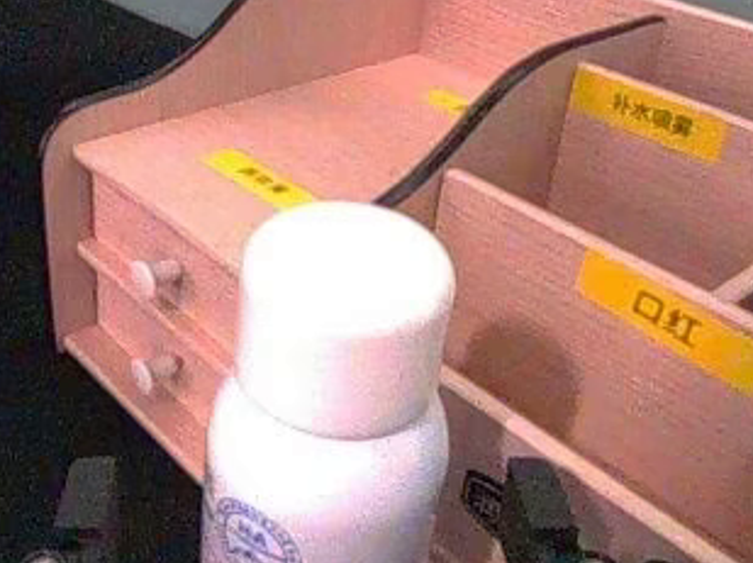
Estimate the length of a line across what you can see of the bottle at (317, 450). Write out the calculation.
True size ≈ 4.2 cm
Edge pixels: (205, 446), (446, 456)
Apparent size = sqrt((446 - 205)^2 + (456 - 446)^2) = 241 px
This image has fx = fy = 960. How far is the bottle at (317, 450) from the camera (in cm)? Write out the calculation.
Depth = focal length * true size / apparent size = 960 * 4.2 / 241 = 16.7 cm
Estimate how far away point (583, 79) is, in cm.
30.0
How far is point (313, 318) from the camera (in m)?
0.14
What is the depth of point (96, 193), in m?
0.33
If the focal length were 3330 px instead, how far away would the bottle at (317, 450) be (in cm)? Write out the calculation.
Depth = focal length * true size / apparent size = 3330 * 4.2 / 241 = 58.0 cm
